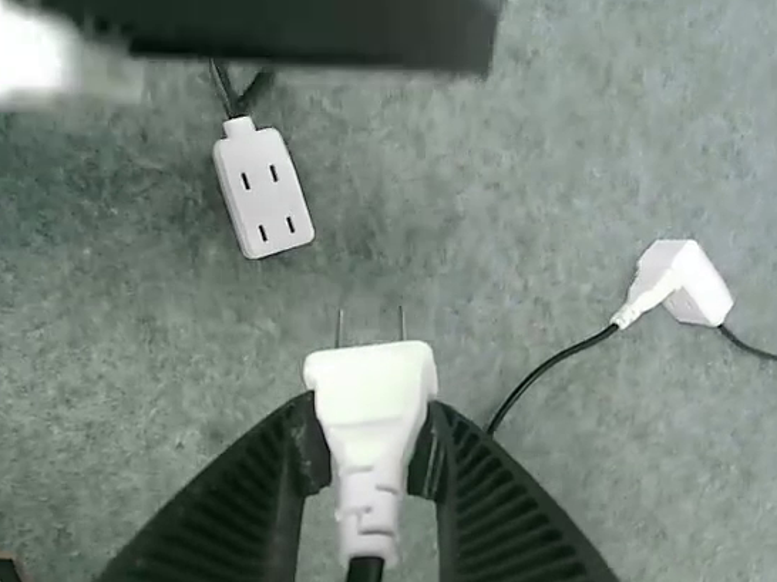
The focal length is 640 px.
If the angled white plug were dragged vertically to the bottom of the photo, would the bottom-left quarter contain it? no
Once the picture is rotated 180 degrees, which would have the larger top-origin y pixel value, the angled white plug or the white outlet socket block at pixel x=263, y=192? the white outlet socket block
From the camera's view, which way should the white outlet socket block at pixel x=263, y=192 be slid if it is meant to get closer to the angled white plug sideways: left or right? right
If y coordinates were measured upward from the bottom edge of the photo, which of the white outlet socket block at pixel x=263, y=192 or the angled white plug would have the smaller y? the angled white plug
